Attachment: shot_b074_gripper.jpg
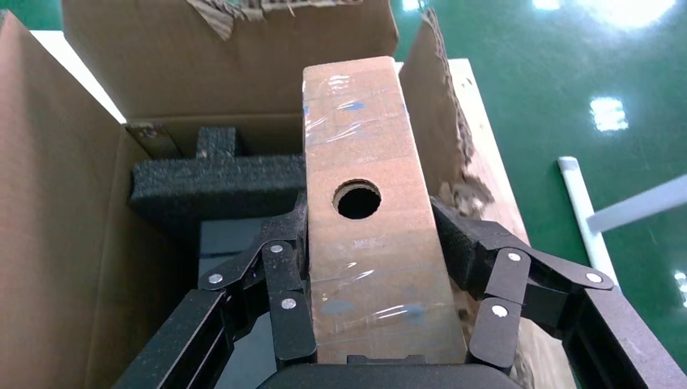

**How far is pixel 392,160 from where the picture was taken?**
15.1 centimeters

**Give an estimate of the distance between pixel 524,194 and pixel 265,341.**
113.2 centimeters

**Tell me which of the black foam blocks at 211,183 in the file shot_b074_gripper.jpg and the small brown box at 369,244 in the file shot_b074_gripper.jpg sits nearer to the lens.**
the small brown box

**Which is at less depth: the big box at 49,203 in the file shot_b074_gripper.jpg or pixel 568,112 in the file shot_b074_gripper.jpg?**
the big box at 49,203 in the file shot_b074_gripper.jpg

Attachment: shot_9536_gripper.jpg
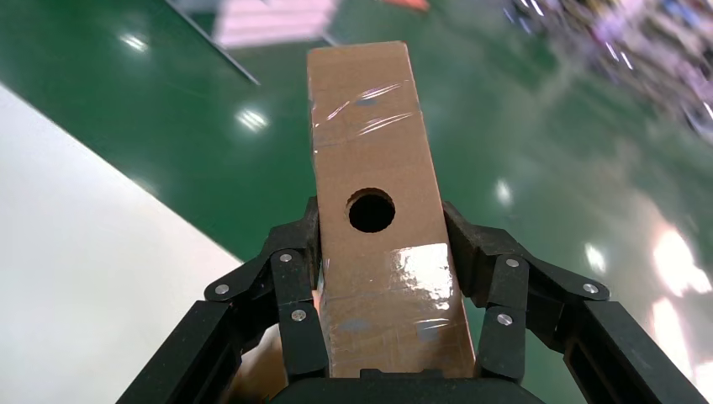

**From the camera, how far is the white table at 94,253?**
58.7 centimeters

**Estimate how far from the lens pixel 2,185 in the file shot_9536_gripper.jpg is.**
59.4 centimeters

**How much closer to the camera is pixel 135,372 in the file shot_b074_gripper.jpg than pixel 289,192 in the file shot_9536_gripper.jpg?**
72.0 centimeters

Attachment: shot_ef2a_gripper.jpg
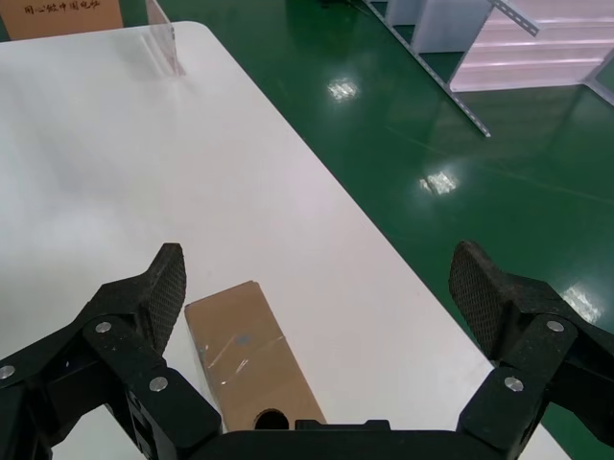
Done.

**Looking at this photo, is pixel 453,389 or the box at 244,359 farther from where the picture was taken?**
pixel 453,389

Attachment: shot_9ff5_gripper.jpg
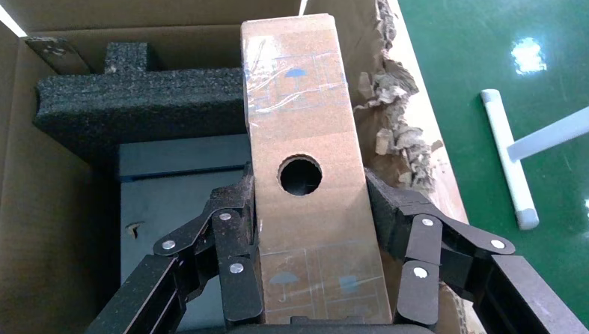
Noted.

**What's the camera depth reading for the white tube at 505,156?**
117.9 centimeters

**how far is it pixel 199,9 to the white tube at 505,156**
121.4 centimeters

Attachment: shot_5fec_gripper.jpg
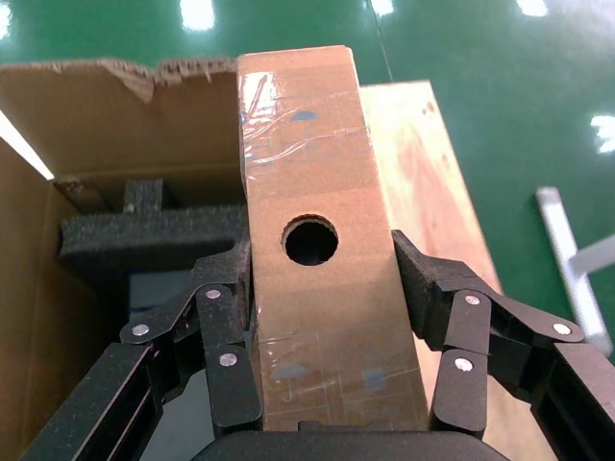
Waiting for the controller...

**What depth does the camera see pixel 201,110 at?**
37.5 centimeters

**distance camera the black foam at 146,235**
43.0 centimeters

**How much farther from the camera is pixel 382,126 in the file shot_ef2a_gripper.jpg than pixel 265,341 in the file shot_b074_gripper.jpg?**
144.5 centimeters

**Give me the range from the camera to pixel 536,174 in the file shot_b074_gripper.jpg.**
128.2 centimeters

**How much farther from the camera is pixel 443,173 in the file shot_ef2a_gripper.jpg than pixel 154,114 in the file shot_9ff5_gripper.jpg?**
136.6 centimeters

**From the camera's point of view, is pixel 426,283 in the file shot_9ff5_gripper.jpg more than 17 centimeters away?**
no

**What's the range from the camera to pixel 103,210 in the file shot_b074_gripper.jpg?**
32.5 centimeters

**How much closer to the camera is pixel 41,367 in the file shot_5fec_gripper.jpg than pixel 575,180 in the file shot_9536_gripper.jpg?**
83.5 centimeters

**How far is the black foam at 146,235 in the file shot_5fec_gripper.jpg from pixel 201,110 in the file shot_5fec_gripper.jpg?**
14.5 centimeters

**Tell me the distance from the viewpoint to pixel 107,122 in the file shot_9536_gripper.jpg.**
74.3 centimeters

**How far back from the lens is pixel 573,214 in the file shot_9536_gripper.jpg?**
110.1 centimeters

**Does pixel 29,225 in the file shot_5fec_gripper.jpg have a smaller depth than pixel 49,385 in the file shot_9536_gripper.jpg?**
yes

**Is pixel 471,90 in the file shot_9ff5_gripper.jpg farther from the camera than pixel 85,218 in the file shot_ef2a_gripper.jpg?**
yes

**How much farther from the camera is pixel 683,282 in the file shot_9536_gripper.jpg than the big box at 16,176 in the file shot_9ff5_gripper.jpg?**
81.6 centimeters

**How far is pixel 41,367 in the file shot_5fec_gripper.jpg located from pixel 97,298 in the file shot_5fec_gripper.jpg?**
13.7 centimeters

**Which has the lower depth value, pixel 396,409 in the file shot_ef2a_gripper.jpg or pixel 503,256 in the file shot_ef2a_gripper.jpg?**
pixel 396,409 in the file shot_ef2a_gripper.jpg

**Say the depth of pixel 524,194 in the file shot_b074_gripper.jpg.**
124.7 centimeters

